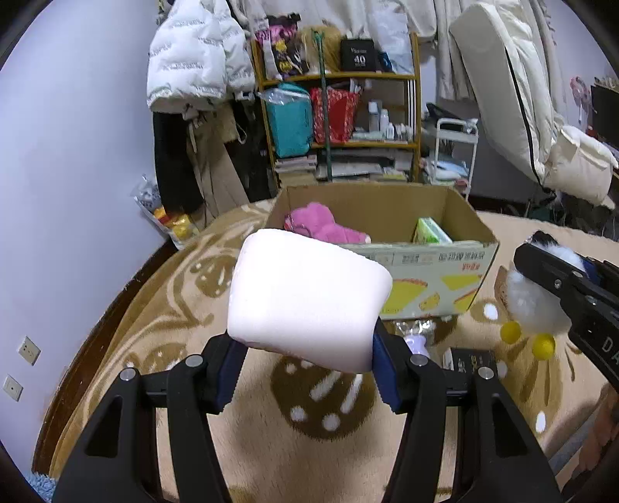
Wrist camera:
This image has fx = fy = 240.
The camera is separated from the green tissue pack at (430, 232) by 295 mm.
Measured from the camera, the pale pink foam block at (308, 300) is 93 mm away.
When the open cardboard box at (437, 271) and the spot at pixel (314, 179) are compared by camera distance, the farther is the spot at pixel (314, 179).
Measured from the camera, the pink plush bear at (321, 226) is 306 mm away.
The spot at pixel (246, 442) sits 169 mm from the camera.
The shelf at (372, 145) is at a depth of 957 mm.
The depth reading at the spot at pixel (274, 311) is 88 mm.
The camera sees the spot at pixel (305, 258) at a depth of 100 mm.
